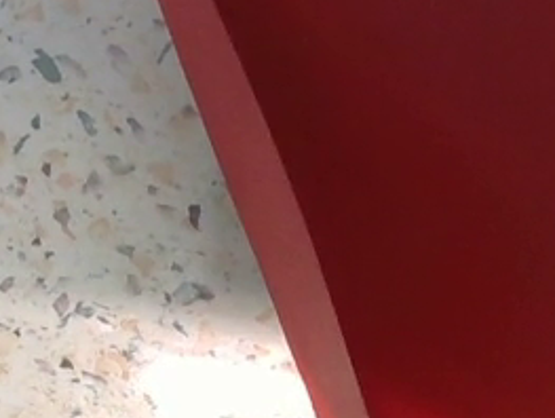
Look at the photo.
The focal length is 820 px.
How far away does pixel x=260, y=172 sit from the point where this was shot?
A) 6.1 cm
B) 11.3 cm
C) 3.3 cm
B
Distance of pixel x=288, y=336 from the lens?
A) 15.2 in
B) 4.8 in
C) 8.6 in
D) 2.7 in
B
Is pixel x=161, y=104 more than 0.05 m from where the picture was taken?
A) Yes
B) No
A
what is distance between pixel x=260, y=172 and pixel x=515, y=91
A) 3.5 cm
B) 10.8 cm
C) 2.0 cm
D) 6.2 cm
A
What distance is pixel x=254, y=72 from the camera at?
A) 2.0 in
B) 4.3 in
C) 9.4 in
B
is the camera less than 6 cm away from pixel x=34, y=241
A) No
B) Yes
A
